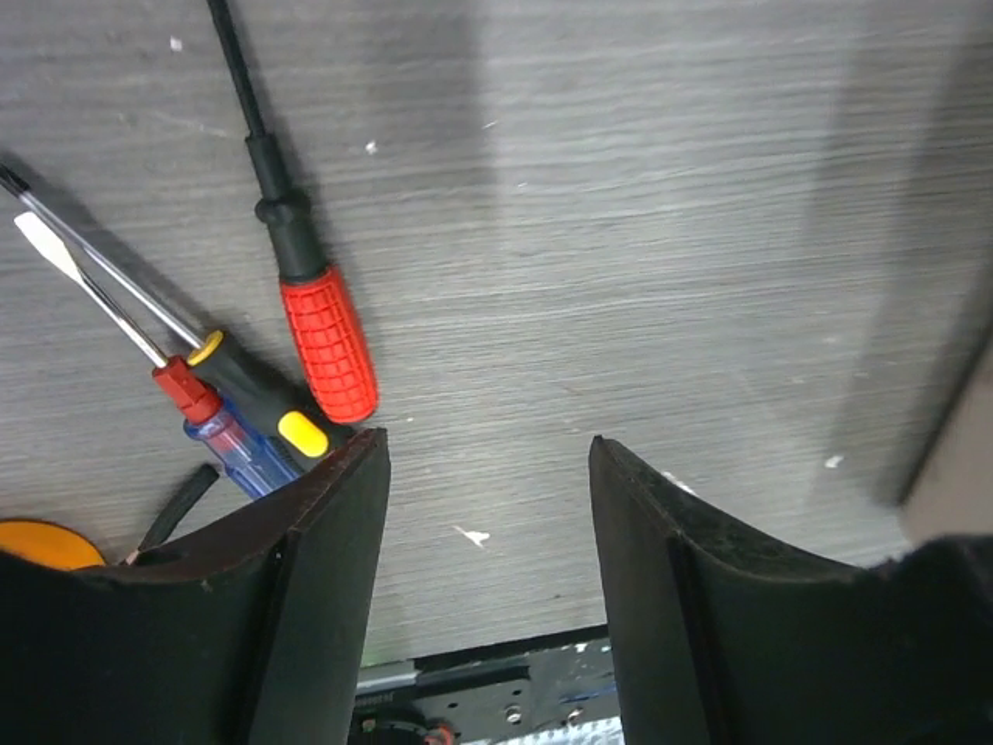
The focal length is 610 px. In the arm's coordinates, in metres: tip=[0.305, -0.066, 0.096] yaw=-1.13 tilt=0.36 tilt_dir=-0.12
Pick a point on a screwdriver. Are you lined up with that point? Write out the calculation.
Screwdriver: pixel (253, 464)
Spot straight below the gripper: (444, 297)
Gap right in the picture ≈ -0.074 m
Gap up in the picture ≈ -0.054 m
Picture right, in the arm's axes = (cos(yaw), sin(yaw)) = (cos(-1.13), sin(-1.13)) = (0.427, -0.904)
Picture up, in the arm's axes = (-sin(yaw), cos(yaw)) = (0.904, 0.427)
Move = gap right · picture right + gap up · picture up = -0.074 · (0.427, -0.904) + (-0.054) · (0.904, 0.427) = (-0.080, 0.044) m
Target = tip + move = (0.305, -0.066) + (-0.080, 0.044) = (0.225, -0.022) m
Length of the move = √((-0.080)² + 0.044²) = 0.091 m
Lined up (within 0.02 m)? 0.091 ≥ 0.02, so no
